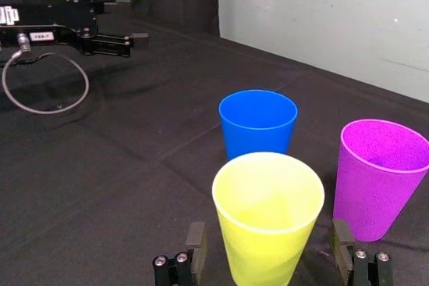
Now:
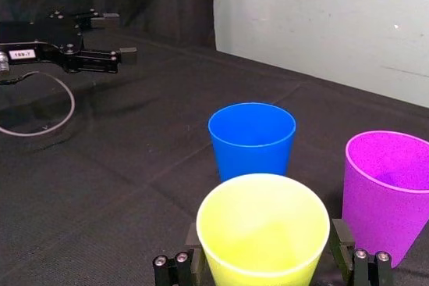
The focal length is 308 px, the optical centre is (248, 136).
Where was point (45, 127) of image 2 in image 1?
[60, 106]
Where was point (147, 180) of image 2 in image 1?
[157, 157]
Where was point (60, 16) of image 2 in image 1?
[75, 0]
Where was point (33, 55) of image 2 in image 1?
[52, 38]
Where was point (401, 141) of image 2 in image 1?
[390, 128]
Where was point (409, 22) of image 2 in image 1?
[409, 16]
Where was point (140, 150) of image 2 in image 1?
[150, 130]
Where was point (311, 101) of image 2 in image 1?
[311, 90]
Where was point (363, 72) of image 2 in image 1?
[362, 63]
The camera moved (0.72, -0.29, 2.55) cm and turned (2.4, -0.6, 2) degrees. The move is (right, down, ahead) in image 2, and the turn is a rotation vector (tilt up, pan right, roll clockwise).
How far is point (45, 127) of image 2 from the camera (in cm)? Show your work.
In image 1: (60, 106)
Lens distortion: small
Without the rotation = (60, 106) rotated by (-2.4, 0.6, -2) degrees = (64, 126)
Disparity in x = 64 - 45 = 19 px
Pixels from centre = 64 - 248 = -184 px
Depth = (focal length * move right - pixels from centre * move ahead) / disparity = (308 * 0.72 - (-184) * 2.55) / 19 = (221.76 - (-469.2)) / 19 = 690.96 / 19 = 36.4 cm
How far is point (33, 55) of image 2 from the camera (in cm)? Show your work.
In image 1: (52, 38)
Lens distortion: small
Without the rotation = (52, 38) rotated by (-2.4, 0.6, -2) degrees = (56, 59)
Disparity in x = 56 - 33 = 23 px
Pixels from centre = 56 - 248 = -192 px
Depth = (focal length * move right - pixels from centre * move ahead) / disparity = (308 * 0.72 - (-192) * 2.55) / 23 = (221.76 - (-489.6)) / 23 = 711.36 / 23 = 30.9 cm
